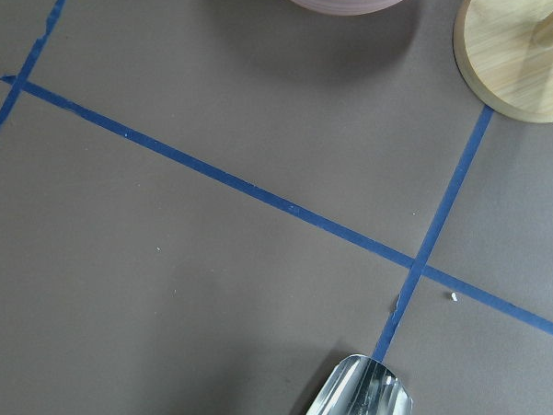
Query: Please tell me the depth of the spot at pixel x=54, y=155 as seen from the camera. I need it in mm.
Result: 384 mm
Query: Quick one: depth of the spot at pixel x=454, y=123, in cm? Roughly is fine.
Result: 38 cm
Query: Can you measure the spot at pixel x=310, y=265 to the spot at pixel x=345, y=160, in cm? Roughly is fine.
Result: 10 cm
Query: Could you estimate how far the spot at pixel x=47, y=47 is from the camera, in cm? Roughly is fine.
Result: 39 cm
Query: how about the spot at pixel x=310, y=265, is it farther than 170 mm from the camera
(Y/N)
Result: Y
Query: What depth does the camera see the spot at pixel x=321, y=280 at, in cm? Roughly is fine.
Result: 37 cm
